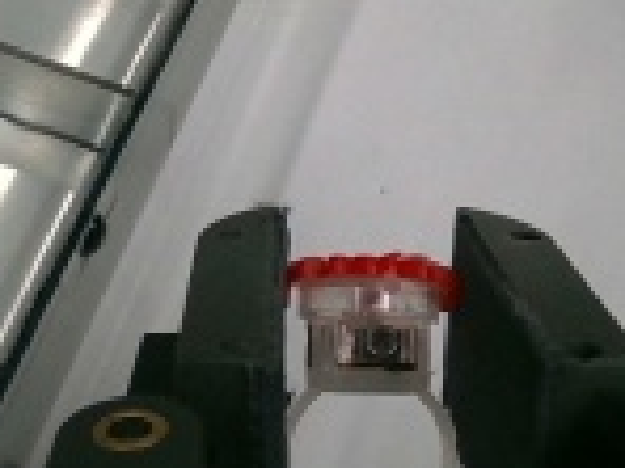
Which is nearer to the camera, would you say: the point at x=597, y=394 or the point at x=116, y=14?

point at x=597, y=394

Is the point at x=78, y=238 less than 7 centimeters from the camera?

nope

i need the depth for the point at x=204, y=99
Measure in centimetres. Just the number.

17.6

